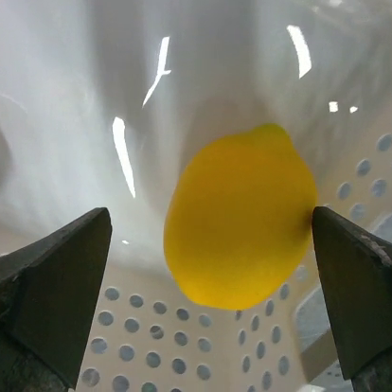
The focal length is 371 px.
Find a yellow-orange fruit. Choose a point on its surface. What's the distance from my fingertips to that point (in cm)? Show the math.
Where the fingertips would meet: pixel (209, 212), depth ≈ 14.9 cm
Yellow-orange fruit: pixel (239, 217), depth ≈ 14.7 cm
Forward = object depth − fingertip depth = 14.7 − 14.9 = -0.2 cm
Right of the fingertips ≈ 1.2 cm
Down from the fingertips ≈ 0.2 cm
Straight-line distance = √(forward² + right² + down²) = √((-0.2)² + 1.2² + 0.2²) = 1.2 cm
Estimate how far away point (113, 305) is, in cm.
20.5
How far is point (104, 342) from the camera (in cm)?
19.1
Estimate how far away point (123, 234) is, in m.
0.221
